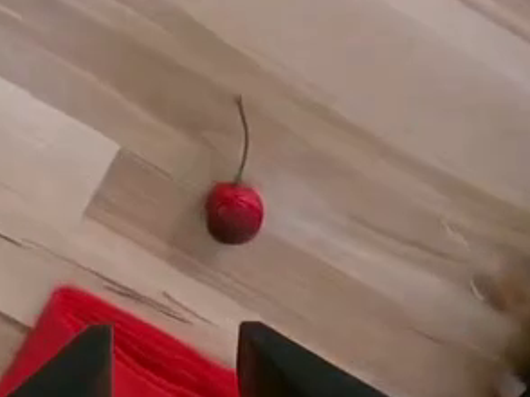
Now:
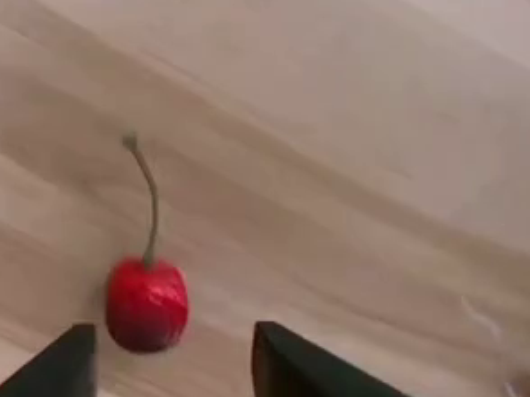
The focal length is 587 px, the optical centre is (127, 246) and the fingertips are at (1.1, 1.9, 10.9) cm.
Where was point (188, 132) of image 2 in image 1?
[270, 98]
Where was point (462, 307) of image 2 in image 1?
[442, 227]
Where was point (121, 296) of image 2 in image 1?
[221, 203]
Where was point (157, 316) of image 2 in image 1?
[244, 216]
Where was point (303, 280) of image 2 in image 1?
[338, 204]
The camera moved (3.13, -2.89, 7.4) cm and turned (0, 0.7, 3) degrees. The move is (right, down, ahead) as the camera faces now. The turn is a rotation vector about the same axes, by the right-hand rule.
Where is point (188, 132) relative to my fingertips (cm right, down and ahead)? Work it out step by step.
Same point in image 1: (270, 98)
Lens distortion: small
With the camera's turn undone = (270, 98) rotated by (0, -0.7, -3) degrees = (255, 91)
Parallax in x = 255 - 188 = 67 px
Pixels from centre = 255 - 127 = 128 px
Depth = (focal length * move right - pixels from centre * move ahead) / parallax = (587 * 3.13 - 128 * 7.4) / 67 = (1837.31 - 947.2) / 67 = 890.11 / 67 = 13.3 cm
Right of the camera = (x - centre x) * depth / focal length = (188 - 127) * 13.3 / 587 = 1.4 cm
Down from the camera = (y - centre y) * depth / focal length = (132 - 246) * 13.3 / 587 = -2.6 cm
Offset = (right, down, depth) - fingertips = (1.4, -2.6, 13.3) - (1.1, 1.9, 10.9) = (0.3, -4.5, 2.4) cm
Is that point where the fingertips would close? no
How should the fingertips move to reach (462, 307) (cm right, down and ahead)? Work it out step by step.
Same point in image 1: (442, 227)
Lens distortion: small
With the camera's turn undone = (442, 227) rotated by (0, -0.7, -3) degrees = (431, 211)
Parallax in y = 211 - 307 = -96 px
Pixels from centre = 211 - 246 = -35 px
Depth = (focal length * move down - pixels from centre * move ahead) / parallax = (587 * (-2.89) - (-35) * 7.4) / (-96) = (-1696.43 - (-259)) / (-96) = -1437.43 / (-96) = 15.0 cm
Right of the camera = (x - centre x) * depth / focal length = (462 - 127) * 15.0 / 587 = 8.6 cm
Down from the camera = (y - centre y) * depth / focal length = (307 - 246) * 15.0 / 587 = 1.6 cm
Offset = (right, down, depth) - fingertips = (8.6, 1.6, 15.0) - (1.1, 1.9, 10.9) = (7.5, -0.3, 4.1) cm
Is that point where the fingertips would close? no
